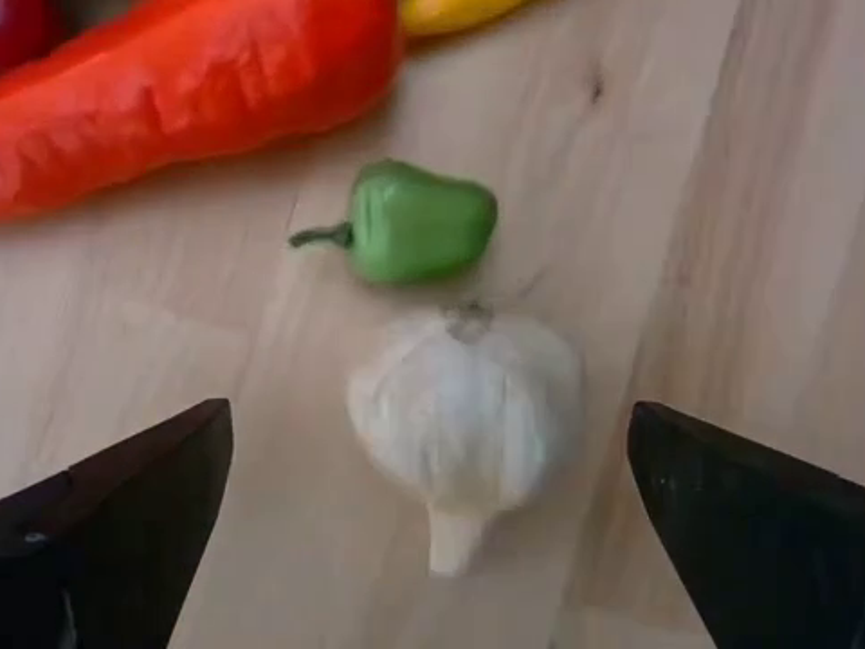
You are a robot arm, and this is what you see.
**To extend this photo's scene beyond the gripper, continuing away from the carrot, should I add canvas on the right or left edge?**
right

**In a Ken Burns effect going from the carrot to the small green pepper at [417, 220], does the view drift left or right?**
right

